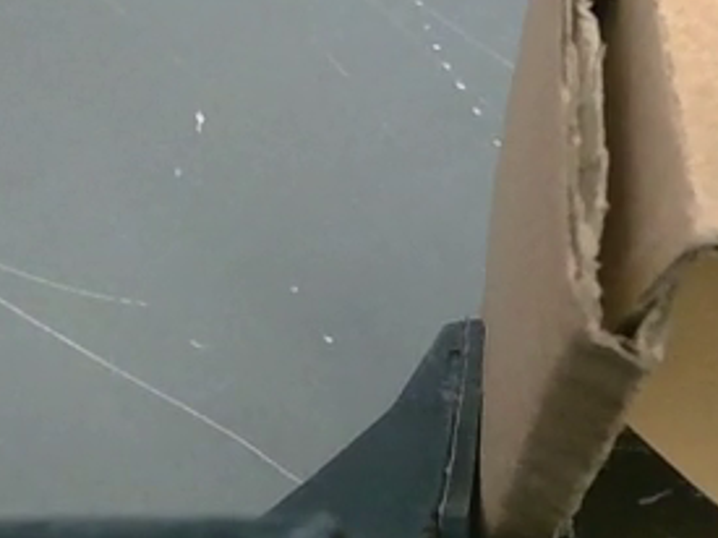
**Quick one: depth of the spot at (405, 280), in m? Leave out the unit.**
0.270

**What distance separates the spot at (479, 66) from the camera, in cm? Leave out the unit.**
31.6

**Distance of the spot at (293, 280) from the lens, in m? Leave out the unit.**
0.266

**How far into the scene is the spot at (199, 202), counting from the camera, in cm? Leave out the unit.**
27.7

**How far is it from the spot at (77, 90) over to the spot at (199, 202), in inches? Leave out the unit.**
2.0

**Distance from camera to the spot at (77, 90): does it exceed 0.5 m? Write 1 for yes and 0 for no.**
0

